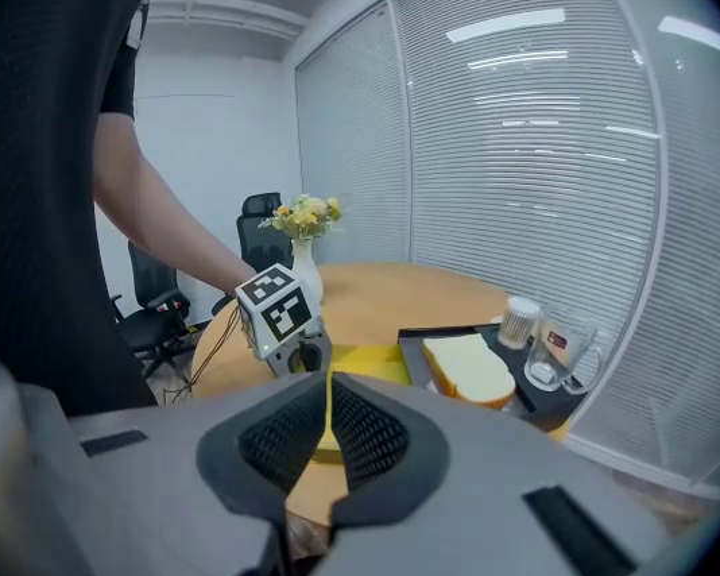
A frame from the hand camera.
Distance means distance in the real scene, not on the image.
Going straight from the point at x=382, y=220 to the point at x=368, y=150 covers 17.7 inches.
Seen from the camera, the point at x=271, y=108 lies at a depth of 54.9 inches.
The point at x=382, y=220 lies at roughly 47.7 inches from the camera.
